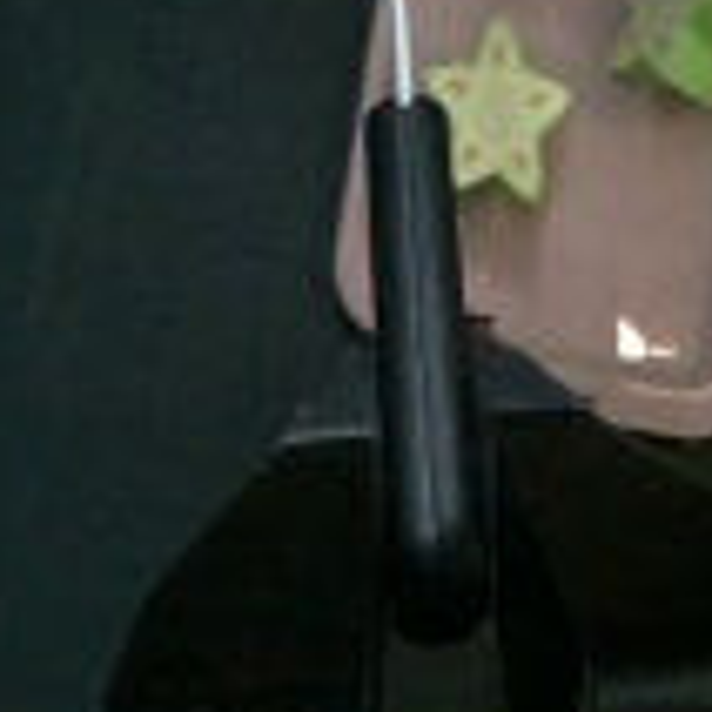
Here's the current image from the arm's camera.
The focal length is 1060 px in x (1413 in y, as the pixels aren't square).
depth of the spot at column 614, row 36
37.4 centimeters
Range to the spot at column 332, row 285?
35.7 centimeters
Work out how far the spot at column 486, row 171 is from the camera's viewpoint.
33.5 centimeters
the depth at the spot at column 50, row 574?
33.9 centimeters
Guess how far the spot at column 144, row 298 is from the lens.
34.9 centimeters
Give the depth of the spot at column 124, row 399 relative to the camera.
34.6 centimeters
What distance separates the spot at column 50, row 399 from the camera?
34.3 centimeters
